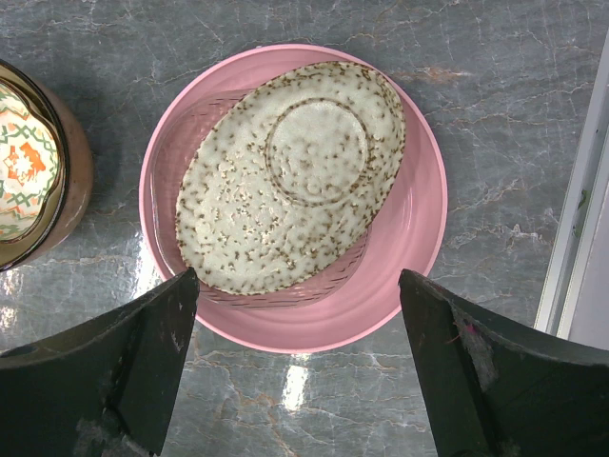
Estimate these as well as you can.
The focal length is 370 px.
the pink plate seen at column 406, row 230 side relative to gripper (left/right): right
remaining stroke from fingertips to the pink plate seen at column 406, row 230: 8.6 cm
